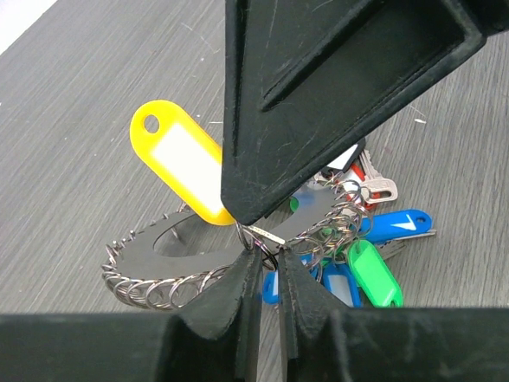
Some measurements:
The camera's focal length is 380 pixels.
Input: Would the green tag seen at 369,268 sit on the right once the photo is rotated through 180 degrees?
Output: no
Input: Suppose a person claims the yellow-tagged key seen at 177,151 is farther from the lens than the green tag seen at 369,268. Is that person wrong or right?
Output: wrong
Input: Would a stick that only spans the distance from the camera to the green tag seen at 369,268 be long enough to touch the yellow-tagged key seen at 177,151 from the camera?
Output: yes
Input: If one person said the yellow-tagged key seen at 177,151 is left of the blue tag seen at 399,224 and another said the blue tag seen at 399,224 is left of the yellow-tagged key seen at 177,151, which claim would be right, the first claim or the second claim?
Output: the first claim
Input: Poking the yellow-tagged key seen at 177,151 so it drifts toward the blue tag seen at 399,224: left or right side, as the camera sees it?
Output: left
